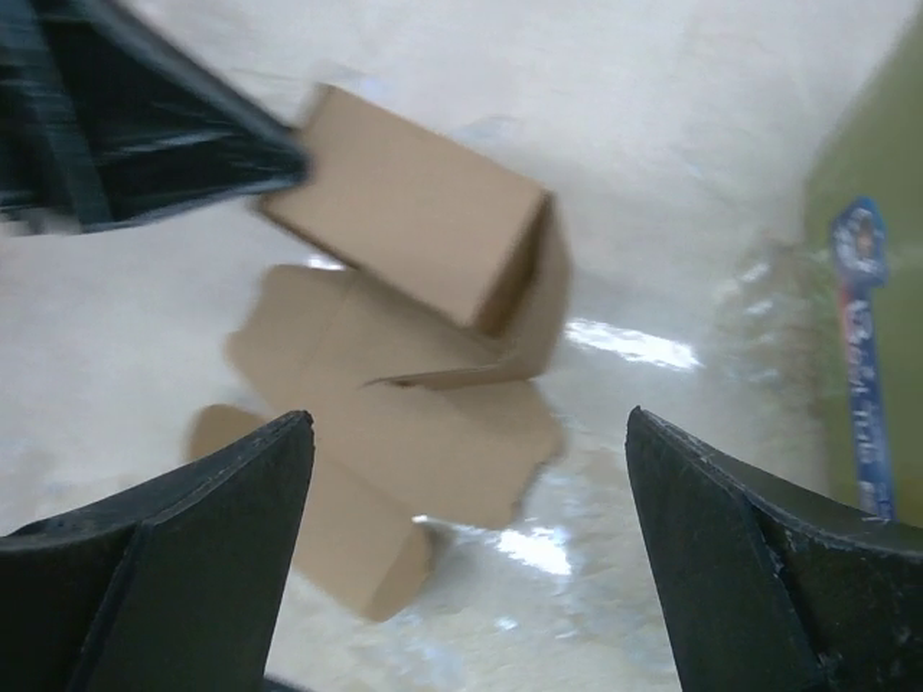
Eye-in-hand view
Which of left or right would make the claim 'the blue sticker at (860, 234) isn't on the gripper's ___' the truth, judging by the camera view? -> left
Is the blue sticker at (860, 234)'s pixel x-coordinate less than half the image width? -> no
